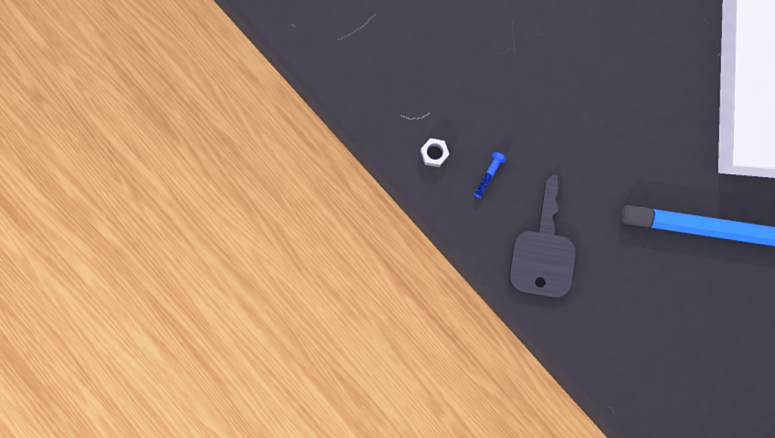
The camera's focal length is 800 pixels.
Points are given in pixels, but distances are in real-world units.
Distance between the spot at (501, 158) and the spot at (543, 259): 4.2 cm
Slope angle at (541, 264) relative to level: 0 degrees
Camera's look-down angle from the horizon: 82 degrees
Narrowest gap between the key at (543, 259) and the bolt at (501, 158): 1.8 cm
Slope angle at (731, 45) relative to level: 89 degrees
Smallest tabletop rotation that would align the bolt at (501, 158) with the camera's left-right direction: 60 degrees
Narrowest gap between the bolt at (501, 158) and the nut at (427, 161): 1.5 cm
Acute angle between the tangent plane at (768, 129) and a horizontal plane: 0 degrees
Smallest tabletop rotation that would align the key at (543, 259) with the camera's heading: 8 degrees
